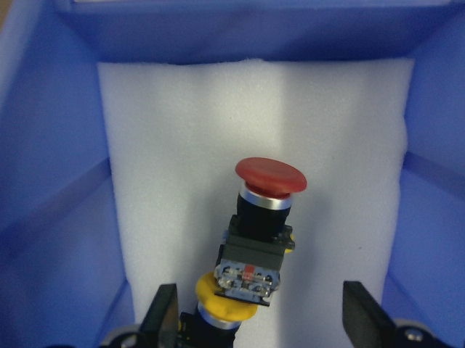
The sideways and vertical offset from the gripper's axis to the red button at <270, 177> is 0.6 cm right and 5.5 cm up.
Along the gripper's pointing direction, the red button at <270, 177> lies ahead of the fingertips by 1.3 cm.
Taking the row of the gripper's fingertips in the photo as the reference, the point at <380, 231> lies above it.
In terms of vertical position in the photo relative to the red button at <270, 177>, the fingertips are further down.
